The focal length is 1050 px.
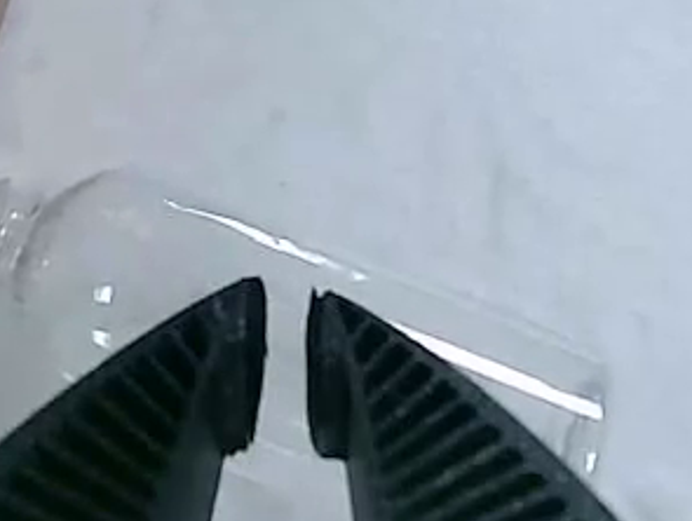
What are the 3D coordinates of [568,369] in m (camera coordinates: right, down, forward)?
(0.044, 0.022, 0.213)

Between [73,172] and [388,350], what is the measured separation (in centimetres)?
10.7

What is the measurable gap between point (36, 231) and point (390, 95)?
3.30 inches

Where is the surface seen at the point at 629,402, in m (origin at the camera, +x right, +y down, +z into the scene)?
(0.056, 0.028, 0.212)

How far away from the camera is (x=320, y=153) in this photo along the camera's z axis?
0.224 meters

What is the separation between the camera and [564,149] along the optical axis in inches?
9.45

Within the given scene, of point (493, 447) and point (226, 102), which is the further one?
point (226, 102)

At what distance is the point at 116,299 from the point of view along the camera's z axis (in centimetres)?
19.9

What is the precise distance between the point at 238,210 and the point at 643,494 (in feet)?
0.314

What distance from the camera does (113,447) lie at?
0.347ft

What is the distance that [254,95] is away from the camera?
0.228 m

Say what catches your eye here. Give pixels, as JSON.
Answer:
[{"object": "clear bottle", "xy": [153, 245]}]

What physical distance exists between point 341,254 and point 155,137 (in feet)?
0.149

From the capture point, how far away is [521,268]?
222mm

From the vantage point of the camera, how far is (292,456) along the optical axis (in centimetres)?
19.4

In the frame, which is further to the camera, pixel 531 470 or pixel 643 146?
pixel 643 146

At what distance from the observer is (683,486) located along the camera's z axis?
20.6 centimetres
